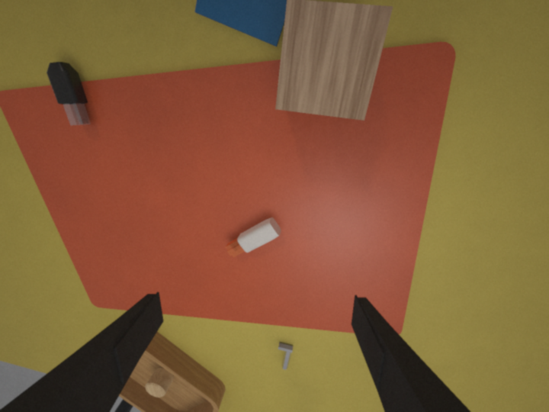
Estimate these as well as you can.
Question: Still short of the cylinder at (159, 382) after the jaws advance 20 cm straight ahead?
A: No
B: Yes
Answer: A

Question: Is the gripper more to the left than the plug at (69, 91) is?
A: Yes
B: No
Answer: B

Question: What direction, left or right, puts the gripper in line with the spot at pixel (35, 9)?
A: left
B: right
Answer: A

